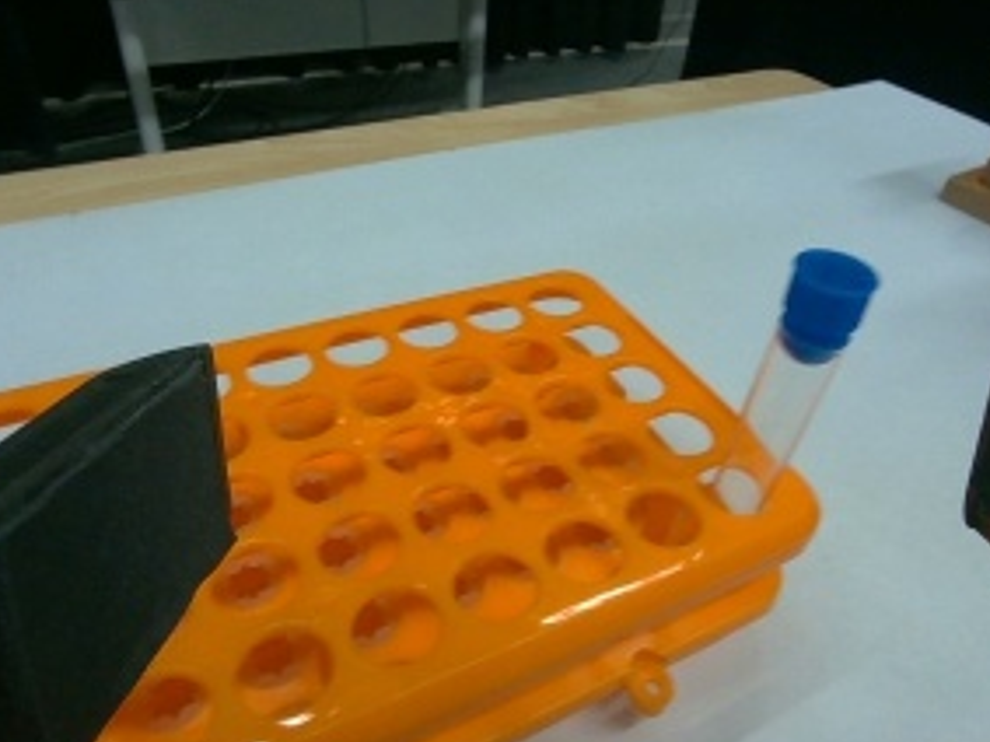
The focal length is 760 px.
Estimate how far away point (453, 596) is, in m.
0.161
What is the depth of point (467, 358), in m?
0.225
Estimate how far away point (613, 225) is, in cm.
39.4
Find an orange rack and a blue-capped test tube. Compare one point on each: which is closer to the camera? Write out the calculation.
Orange rack: pixel (491, 554), depth ≈ 17.0 cm
Blue-capped test tube: pixel (830, 285), depth ≈ 14.6 cm
Compare the depths: 14.6 < 17.0
Closer to the camera: blue-capped test tube
